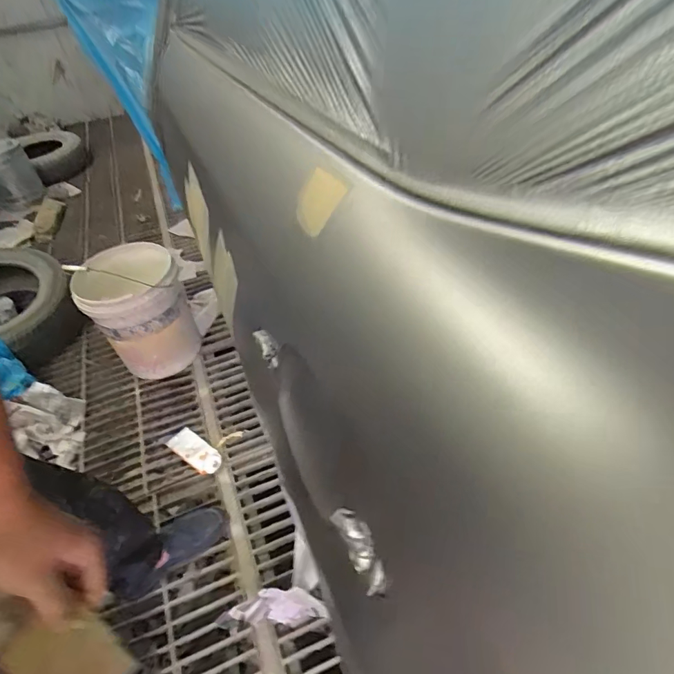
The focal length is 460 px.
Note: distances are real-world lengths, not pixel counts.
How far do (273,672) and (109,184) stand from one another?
240.2 centimetres

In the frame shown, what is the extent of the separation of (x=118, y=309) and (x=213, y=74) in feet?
2.793

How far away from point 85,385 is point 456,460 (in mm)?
1540

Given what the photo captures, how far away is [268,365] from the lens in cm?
37.2

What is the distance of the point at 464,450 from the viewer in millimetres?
243

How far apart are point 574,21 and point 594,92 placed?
0.025 m

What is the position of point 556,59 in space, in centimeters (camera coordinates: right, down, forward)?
(7.3, -9.2, 15.1)

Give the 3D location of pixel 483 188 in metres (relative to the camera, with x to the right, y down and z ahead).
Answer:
(0.058, -0.059, 0.182)

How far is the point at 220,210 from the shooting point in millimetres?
497

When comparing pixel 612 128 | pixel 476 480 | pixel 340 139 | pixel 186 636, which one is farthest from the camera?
pixel 186 636

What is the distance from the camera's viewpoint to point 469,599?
0.778 ft

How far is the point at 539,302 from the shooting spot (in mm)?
165

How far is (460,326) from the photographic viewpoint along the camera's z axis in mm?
213

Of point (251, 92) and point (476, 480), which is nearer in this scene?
point (476, 480)

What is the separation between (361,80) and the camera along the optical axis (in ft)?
0.847

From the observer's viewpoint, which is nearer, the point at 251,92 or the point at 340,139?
the point at 340,139

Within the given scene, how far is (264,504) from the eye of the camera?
1.178 meters

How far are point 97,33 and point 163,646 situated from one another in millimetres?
1471

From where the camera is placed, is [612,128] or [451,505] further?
[451,505]

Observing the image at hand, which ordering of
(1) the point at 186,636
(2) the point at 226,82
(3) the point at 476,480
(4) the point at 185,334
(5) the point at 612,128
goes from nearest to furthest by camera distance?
(5) the point at 612,128
(3) the point at 476,480
(2) the point at 226,82
(1) the point at 186,636
(4) the point at 185,334

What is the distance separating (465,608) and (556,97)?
238mm

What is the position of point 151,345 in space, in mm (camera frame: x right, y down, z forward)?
(-563, 26, 1384)

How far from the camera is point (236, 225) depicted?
1.489 feet
